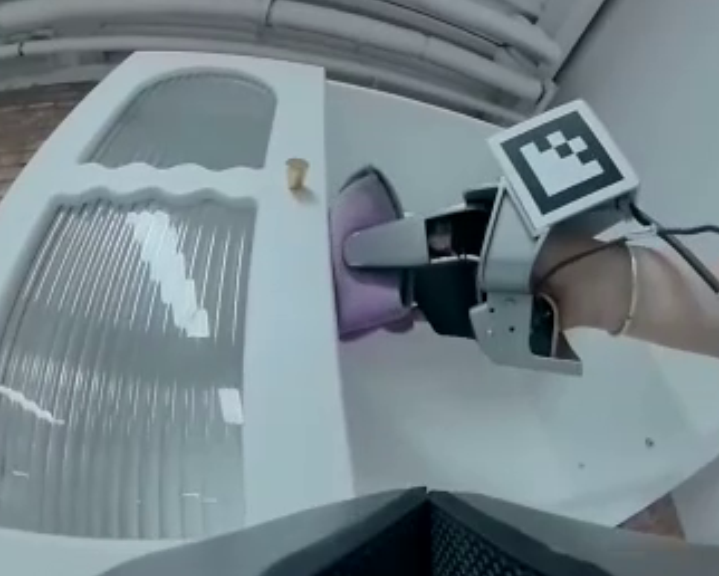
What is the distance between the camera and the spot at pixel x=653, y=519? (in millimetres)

The depth is 472 millimetres.

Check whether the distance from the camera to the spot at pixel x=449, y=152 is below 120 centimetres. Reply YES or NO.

YES

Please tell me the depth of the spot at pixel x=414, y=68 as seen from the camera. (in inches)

43.6 inches, roughly.

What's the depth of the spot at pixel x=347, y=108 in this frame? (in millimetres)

Maybe 548 millimetres.

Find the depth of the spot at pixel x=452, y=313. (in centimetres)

Depth: 23.3 centimetres.

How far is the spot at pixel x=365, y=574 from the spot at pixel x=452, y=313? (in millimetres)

It comes to 191 millimetres.

